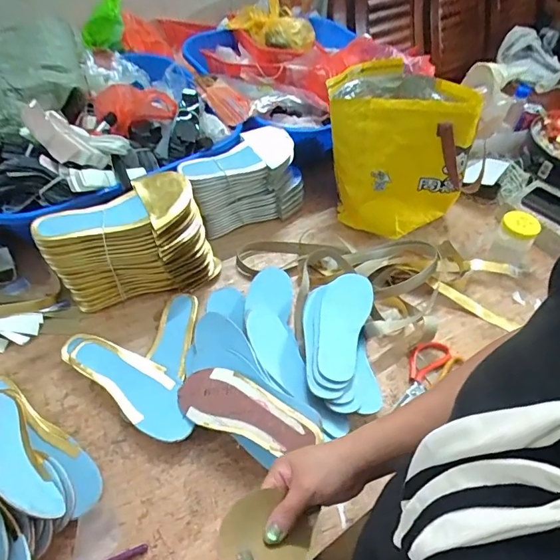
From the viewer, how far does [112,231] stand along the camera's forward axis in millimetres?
739

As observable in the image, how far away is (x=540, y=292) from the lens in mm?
926

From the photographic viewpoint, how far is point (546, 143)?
1.12 metres

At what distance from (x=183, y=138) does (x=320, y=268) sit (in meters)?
0.39

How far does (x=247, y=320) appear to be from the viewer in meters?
0.76

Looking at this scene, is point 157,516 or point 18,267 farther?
point 18,267

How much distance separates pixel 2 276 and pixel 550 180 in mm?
1235

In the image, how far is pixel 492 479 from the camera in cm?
20.0

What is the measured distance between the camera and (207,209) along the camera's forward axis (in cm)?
93.3

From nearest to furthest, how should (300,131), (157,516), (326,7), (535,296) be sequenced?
(157,516) < (535,296) < (300,131) < (326,7)

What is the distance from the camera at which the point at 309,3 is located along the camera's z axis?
154.4 centimetres

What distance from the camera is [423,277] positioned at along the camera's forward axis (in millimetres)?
867

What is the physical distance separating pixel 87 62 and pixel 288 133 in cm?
53.5

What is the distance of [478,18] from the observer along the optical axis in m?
2.29

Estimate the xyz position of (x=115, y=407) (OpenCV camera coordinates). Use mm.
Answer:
(-263, 204, 715)

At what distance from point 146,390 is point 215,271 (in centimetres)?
27.9

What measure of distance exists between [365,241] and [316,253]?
130 millimetres

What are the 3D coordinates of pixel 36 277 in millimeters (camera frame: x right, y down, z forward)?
(-486, -6, 893)

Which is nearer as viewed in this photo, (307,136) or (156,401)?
(156,401)

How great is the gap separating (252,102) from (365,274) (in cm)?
46.4

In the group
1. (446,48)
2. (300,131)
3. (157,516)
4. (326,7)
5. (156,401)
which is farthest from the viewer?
(446,48)

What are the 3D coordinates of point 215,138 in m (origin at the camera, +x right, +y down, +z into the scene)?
(-0.137, -0.299, 0.943)

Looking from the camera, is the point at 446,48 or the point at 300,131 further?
the point at 446,48
